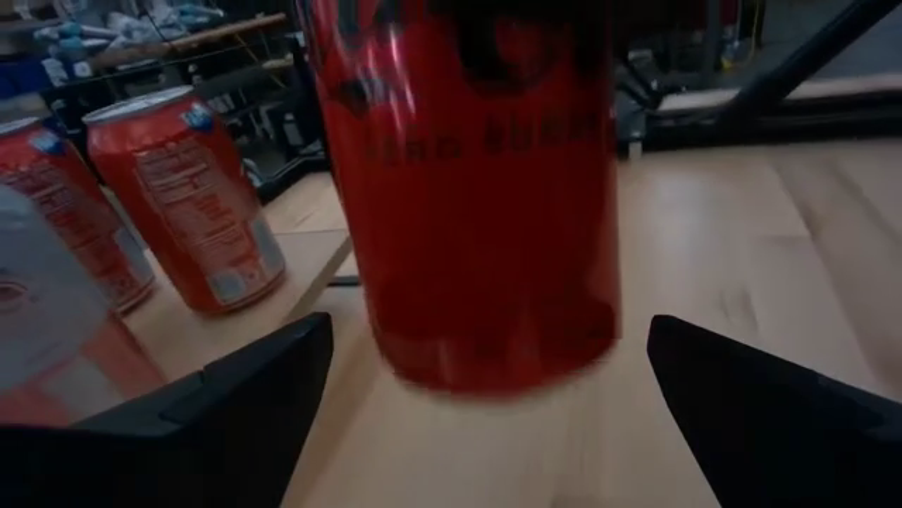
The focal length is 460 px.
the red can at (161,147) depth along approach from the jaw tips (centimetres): 12.8
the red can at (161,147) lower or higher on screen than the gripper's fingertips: higher
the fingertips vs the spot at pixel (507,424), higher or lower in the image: higher
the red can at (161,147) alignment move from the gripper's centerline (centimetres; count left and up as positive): +15.3, +3.1
